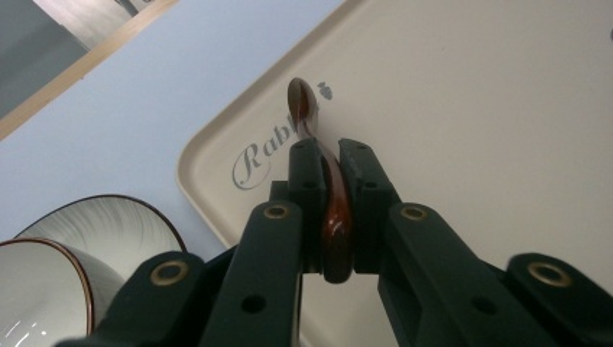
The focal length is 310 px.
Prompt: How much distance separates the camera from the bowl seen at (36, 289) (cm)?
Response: It's about 16.1 cm away.

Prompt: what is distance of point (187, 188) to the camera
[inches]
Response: 8.6 in or so.

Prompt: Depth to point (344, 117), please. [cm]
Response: It's 21.9 cm away.

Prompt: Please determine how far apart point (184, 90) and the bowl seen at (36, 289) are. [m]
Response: The distance is about 0.192 m.

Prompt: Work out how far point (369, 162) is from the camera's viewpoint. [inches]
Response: Looks like 3.9 in.

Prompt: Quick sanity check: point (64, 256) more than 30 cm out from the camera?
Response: No.

